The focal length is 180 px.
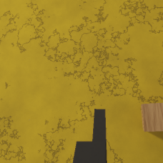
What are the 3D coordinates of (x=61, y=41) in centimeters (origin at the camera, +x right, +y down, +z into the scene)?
(-3.2, -7.3, 32.6)

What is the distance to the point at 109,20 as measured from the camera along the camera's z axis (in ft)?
1.011

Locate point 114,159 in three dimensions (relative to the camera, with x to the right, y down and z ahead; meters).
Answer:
(0.051, 0.114, 0.266)

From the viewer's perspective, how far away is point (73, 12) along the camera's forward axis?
330mm

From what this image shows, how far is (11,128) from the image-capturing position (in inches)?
12.66

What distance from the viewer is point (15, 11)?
36.5cm

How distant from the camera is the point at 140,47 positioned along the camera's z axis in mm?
284

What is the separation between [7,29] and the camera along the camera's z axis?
36.2 centimetres

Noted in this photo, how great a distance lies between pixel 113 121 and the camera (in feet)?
0.907

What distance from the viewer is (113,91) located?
284 millimetres

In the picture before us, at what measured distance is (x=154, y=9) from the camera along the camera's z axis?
28.9 centimetres
